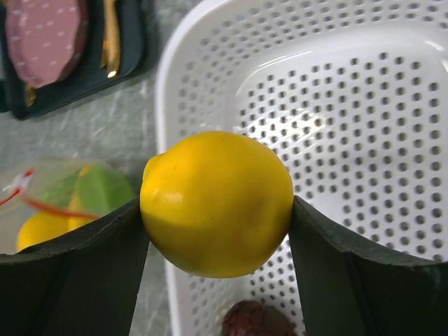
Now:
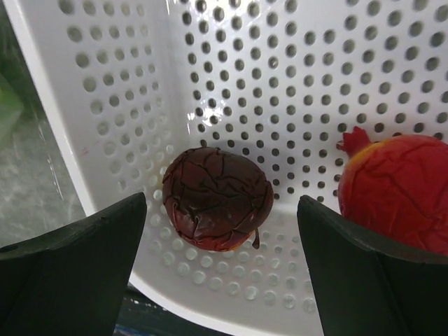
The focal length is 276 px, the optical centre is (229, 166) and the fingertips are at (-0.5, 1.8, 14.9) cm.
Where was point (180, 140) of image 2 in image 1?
[237, 289]
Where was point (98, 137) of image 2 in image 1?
[189, 292]
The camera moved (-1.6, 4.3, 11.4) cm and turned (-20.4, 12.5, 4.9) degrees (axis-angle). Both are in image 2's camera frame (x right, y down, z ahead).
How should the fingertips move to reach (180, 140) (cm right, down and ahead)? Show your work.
In image 1: (237, 289)
Lens distortion: small
Corrected for the turn = (237, 289) rotated by (20.4, -12.5, -4.9) degrees = (183, 186)
Parallax in y = 186 − 140 = 46 px
Pixels from centre = 186 − 166 = 20 px
Depth = (focal length × move down − pixels from centre × move ahead) ÷ parallax = (276 × 4.3 − 20 × 11.4) ÷ 46 = (1186.8 − 228) ÷ 46 = 958.8 ÷ 46 = 20.8 cm
Right of the camera = (x − centre x) × depth ÷ focal length = (180 − 229) × 20.8 ÷ 276 = -3.7 cm
Down from the camera = (y − centre y) × depth ÷ focal length = (140 − 166) × 20.8 ÷ 276 = -2.0 cm
From the fingertips = (right, down, depth) − fingertips = (-3.7, -2.0, 20.8) − (-0.5, 1.8, 14.9) = (-3.2, -3.8, 5.9) cm
Between the fingers? no
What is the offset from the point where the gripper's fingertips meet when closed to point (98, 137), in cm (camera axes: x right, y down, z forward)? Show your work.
In image 1: (189, 292)
Lens distortion: small
Corrected for the turn = (189, 292) rotated by (20.4, -12.5, -4.9) degrees = (138, 194)
Parallax in y = 194 − 137 = 57 px
Pixels from centre = 194 − 166 = 28 px
Depth = (focal length × move down − pixels from centre × move ahead) ÷ parallax = (276 × 4.3 − 28 × 11.4) ÷ 57 = (1186.8 − 319.2) ÷ 57 = 867.6 ÷ 57 = 15.2 cm
Right of the camera = (x − centre x) × depth ÷ focal length = (98 − 229) × 15.2 ÷ 276 = -7.2 cm
Down from the camera = (y − centre y) × depth ÷ focal length = (137 − 166) × 15.2 ÷ 276 = -1.6 cm
From the fingertips = (right, down, depth) − fingertips = (-7.2, -1.6, 15.2) − (-0.5, 1.8, 14.9) = (-6.7, -3.4, 0.3) cm
Between the fingers? no
